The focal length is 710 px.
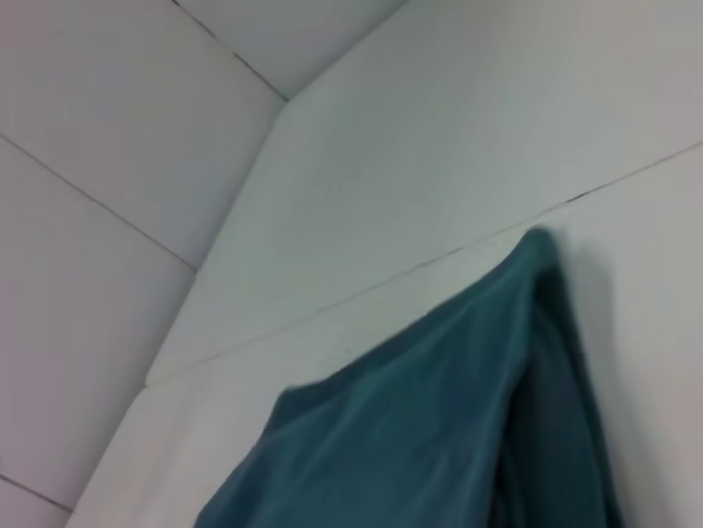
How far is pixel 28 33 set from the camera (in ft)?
3.489

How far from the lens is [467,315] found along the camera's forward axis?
0.473 m

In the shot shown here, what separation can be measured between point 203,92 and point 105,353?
0.484 meters

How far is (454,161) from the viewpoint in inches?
25.88

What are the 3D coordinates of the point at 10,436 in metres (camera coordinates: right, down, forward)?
(-0.443, 0.224, 0.943)

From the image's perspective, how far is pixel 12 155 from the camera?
1017 mm

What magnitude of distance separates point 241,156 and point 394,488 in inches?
36.94

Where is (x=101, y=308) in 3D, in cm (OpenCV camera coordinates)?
(-36.5, 6.5, 105.3)

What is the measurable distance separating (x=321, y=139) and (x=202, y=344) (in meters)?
0.344

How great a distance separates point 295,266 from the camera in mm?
819

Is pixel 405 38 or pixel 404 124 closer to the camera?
pixel 404 124

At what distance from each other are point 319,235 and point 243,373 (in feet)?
0.585

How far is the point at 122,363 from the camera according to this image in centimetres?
105.5

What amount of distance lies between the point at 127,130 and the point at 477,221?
2.482 feet

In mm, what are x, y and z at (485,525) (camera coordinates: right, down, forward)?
(64, 125, 345)

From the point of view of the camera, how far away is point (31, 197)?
3.355 ft

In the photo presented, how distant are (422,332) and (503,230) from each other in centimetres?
9.6

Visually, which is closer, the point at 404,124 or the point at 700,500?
the point at 700,500

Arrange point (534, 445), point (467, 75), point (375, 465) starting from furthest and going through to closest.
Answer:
point (467, 75) → point (375, 465) → point (534, 445)

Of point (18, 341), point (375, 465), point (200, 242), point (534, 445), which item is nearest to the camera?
point (534, 445)

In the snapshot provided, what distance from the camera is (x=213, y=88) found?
1.264 metres

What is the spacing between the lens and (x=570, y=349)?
1.309 ft

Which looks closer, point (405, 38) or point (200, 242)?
point (405, 38)
